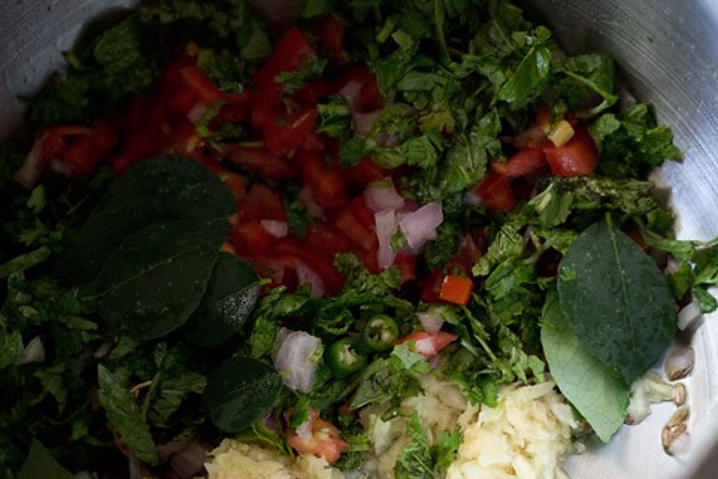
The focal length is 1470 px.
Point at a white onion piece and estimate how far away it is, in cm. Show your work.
Position in the image: (297, 358)
Edges: (294, 332), (300, 391)
Span in the image = sqrt((300 - 294)^2 + (391 - 332)^2) = 59 px
True span: about 1.6 cm
Depth = focal length * true span / span in the image = 1470 * 1.6 / 59 = 39.9 cm
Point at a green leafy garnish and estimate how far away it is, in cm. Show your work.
Position in the image: (617, 300)
Edges: (585, 230), (647, 369)
Span in the image = sqrt((647 - 585)^2 + (369 - 230)^2) = 152 px
True span: about 4.0 cm
Depth = focal length * true span / span in the image = 1470 * 4.0 / 152 = 38.7 cm
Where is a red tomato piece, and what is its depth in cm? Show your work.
Position in the image: (521, 163)
Edges: (491, 169), (544, 157)
Span in the image = sqrt((544 - 491)^2 + (169 - 157)^2) = 54 px
True span: about 1.5 cm
Depth = focal length * true span / span in the image = 1470 * 1.5 / 54 = 40.8 cm
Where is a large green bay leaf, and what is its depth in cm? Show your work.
Position in the image: (145, 209)
Edges: (58, 264), (212, 172)
Span in the image = sqrt((212 - 58)^2 + (264 - 172)^2) = 179 px
True span: about 4.9 cm
Depth = focal length * true span / span in the image = 1470 * 4.9 / 179 = 40.2 cm
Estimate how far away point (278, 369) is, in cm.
39.5
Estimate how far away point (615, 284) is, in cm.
38.3
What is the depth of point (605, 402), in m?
0.388
